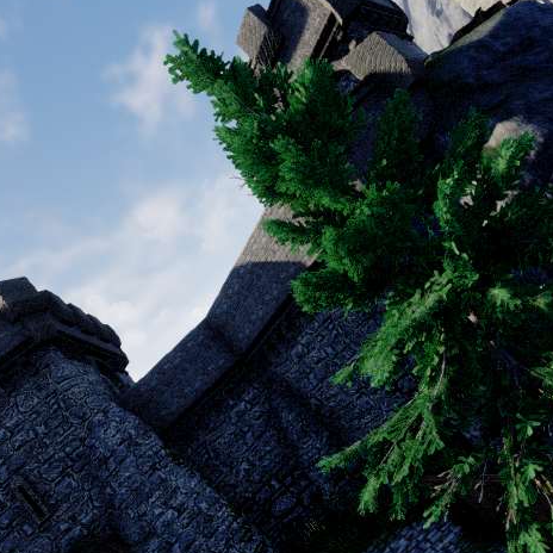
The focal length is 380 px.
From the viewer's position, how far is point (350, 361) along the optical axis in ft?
47.4

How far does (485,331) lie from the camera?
17.4ft

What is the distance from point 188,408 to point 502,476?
16.0 m

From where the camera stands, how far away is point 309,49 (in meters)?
14.8

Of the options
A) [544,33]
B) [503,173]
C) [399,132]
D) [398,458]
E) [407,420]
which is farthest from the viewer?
[544,33]

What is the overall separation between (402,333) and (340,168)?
2.71m

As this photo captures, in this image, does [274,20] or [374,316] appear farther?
[274,20]

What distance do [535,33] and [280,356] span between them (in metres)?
14.3

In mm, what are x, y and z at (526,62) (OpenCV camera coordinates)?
(6891, -5851, 10159)

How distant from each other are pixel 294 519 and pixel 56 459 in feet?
34.2

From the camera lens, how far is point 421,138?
1091cm

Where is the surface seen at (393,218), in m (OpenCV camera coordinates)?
(1.55, -0.74, 4.89)

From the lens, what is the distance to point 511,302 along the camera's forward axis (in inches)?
144

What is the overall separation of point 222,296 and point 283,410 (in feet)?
19.5

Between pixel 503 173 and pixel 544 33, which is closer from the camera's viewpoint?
pixel 503 173

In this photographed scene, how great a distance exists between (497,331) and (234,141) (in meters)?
4.89

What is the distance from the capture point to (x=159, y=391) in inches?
723

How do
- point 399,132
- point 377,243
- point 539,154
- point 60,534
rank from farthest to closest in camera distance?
point 60,534 > point 539,154 > point 399,132 > point 377,243

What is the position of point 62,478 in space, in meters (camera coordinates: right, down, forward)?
(-8.39, 8.07, 15.62)

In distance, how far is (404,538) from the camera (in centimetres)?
1050

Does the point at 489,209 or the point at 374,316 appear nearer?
the point at 489,209

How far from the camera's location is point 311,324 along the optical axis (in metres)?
15.0

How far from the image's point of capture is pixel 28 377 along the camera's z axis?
663 inches
